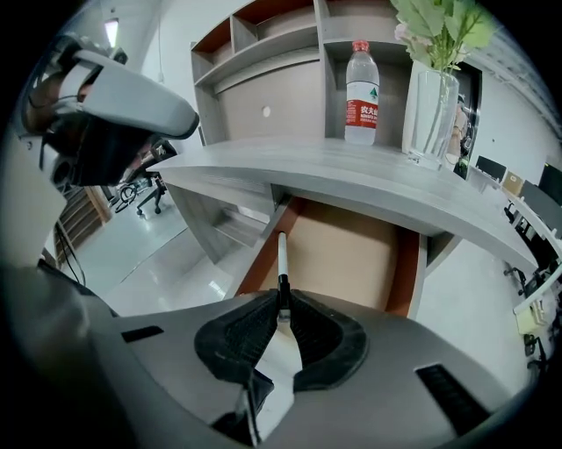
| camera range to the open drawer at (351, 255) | 175 mm |
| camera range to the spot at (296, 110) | 408 mm |
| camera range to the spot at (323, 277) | 172 mm |
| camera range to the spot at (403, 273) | 121 mm |
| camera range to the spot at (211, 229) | 753 mm |
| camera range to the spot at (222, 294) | 724 mm |
